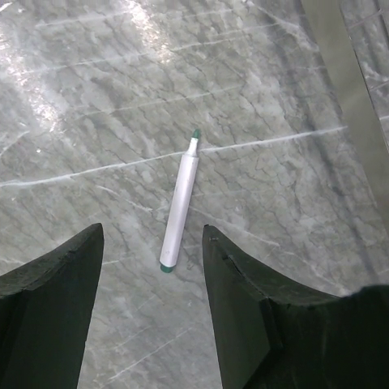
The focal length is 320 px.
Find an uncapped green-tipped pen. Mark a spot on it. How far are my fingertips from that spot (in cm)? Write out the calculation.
Where the fingertips would meet: pixel (150, 232), depth ≈ 14.9 cm
Uncapped green-tipped pen: pixel (180, 203), depth ≈ 24.0 cm
Ahead = object depth - fingertip depth = 24.0 - 14.9 = 9.1 cm
Right of the fingertips ≈ 1.9 cm
Down from the fingertips ≈ -1.1 cm
Straight-line distance = √(ahead² + right² + down²) = √(9.1² + 1.9² + (-1.1)²) = 9.4 cm
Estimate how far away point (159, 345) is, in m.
0.27
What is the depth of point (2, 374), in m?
0.06
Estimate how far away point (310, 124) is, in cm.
23.5
